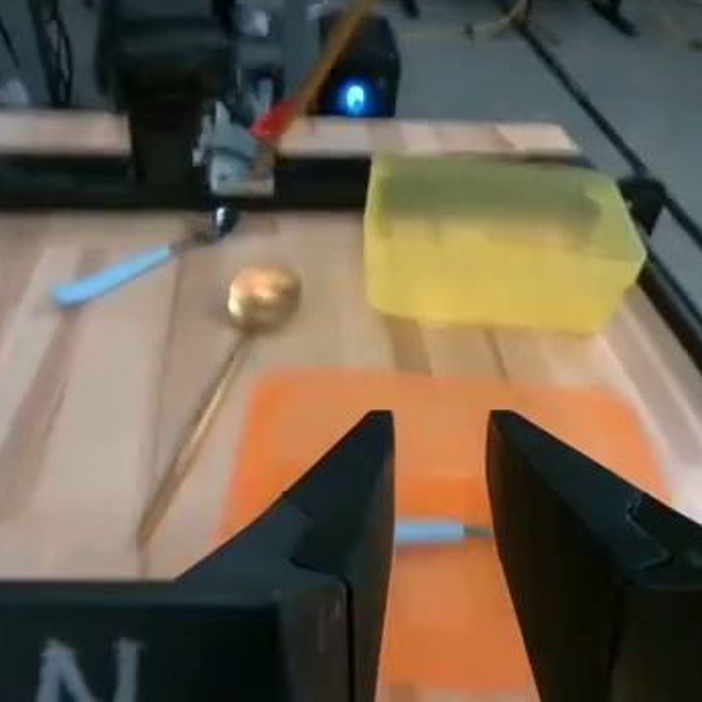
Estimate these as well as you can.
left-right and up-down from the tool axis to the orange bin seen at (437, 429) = right 0.5 in / down 4.7 in
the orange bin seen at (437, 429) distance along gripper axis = 8.6 in
